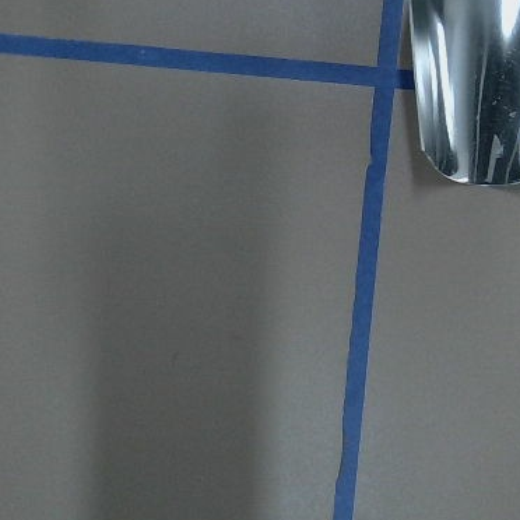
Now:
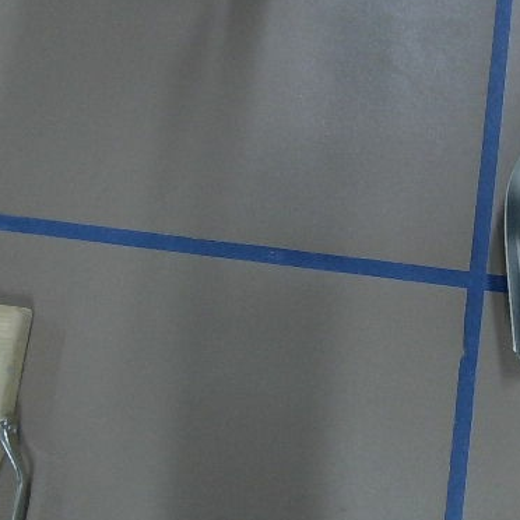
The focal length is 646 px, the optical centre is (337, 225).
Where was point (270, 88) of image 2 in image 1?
out of view
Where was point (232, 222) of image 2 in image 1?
[94, 18]
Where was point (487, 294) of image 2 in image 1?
[397, 92]
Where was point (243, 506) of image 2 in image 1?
[127, 340]
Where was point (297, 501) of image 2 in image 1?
[186, 332]
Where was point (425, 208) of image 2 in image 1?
out of view
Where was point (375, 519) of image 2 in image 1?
[274, 347]
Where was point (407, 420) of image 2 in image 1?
[307, 239]
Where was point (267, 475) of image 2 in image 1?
[152, 306]
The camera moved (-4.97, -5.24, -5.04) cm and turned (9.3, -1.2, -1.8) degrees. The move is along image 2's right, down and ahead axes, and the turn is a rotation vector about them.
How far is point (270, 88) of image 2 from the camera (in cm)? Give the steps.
Same point in image 1: out of view, so can't triangulate
Estimated depth ≈ 40.5 cm
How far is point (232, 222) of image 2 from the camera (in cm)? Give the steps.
Same point in image 1: (94, 18)
Lens distortion: small
With the camera's turn undone = (94, 18) rotated by (-9.3, 1.2, 1.8) degrees = (123, 123)
Parallax in x = 123 − 232 = -109 px
Pixels from centre = 123 − 337 = -214 px
Depth = (focal length × move right − pixels from centre × move ahead) ÷ parallax = (646 × (-4.97) − (-214) × (-5.04)) ÷ (-109) = (-3210.62 − 1078.56) ÷ (-109) = -4289.18 ÷ (-109) = 39.4 cm
